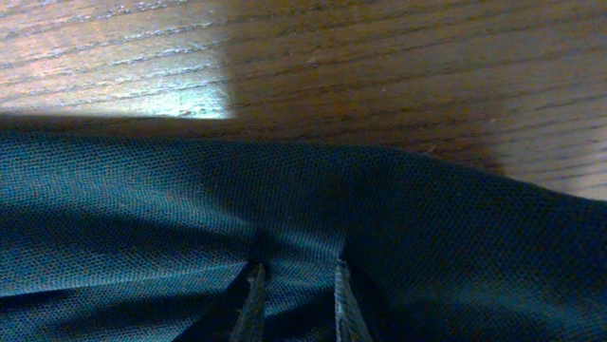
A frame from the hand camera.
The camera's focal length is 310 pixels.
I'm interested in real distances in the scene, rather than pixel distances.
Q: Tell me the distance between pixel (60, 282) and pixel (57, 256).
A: 0.8 centimeters.
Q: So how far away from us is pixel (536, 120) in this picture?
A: 7.6 centimeters.
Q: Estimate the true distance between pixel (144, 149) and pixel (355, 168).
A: 5.3 centimeters.
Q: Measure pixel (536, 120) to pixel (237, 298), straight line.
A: 8.4 centimeters.
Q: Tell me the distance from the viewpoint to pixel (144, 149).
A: 7.7 centimeters.
